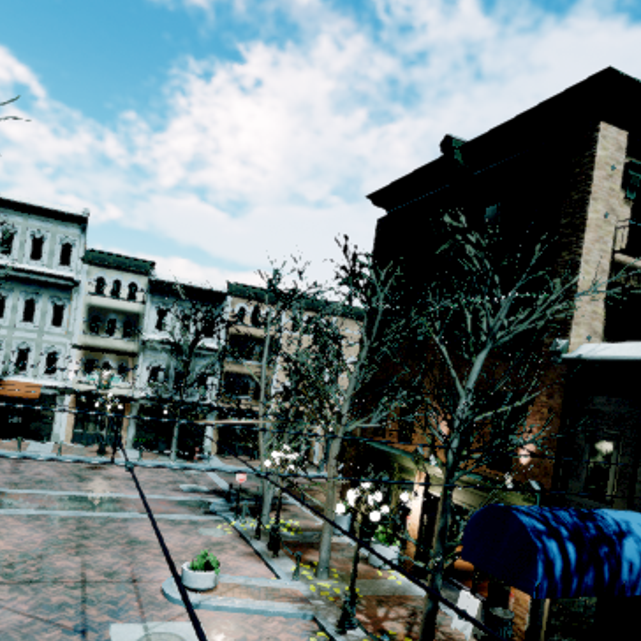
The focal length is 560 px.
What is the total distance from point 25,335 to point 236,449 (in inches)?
600

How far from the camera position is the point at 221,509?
23.5 metres

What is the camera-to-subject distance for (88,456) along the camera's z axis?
30.9 m

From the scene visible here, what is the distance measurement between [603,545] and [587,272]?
677cm

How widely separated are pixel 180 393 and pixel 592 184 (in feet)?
90.5

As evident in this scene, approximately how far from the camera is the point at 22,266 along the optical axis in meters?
33.9

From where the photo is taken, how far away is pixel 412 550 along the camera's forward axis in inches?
697

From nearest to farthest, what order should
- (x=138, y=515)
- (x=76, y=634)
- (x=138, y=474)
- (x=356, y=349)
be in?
(x=76, y=634), (x=138, y=515), (x=138, y=474), (x=356, y=349)

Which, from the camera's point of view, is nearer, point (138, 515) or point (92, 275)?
point (138, 515)

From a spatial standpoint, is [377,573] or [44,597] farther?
[377,573]

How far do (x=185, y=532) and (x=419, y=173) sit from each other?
15473 millimetres

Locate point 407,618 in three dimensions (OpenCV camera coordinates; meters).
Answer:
(2.34, 8.06, 14.30)

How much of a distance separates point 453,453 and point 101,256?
30.8 metres

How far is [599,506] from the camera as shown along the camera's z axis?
40.7 feet

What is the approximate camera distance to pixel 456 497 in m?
16.6

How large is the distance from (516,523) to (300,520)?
15.4 meters

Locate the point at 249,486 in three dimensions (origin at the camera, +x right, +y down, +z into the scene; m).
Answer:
(-3.84, 9.06, 29.32)

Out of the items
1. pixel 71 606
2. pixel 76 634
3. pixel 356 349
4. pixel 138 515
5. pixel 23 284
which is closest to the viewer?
pixel 76 634

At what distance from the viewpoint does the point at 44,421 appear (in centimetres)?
3396

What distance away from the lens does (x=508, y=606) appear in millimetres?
15293

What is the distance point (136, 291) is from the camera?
1453 inches

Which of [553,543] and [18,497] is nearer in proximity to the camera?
[553,543]

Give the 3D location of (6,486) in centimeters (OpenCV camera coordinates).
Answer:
(-1310, 702, 2265)
